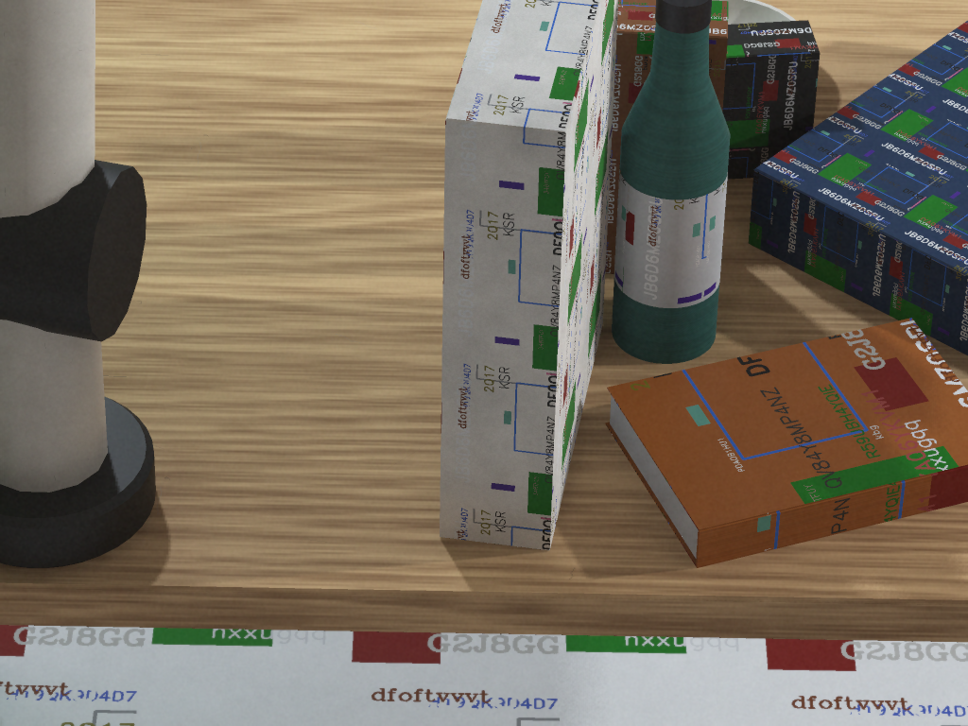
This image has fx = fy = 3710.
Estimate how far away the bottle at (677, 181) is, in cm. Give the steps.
Physical size ≈ 5.9 cm
Endpoints: (619, 178), (726, 184)
Size in pixels = √((726 - 619)² + (184 - 178)²) = 107 px
Distance from the camera = focal length × physical size / size in pixels = 3710 × 5.9 / 107 = 204.6 cm
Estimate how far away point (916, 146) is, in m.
2.180
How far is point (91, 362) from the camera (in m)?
1.922
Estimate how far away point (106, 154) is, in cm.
225.4
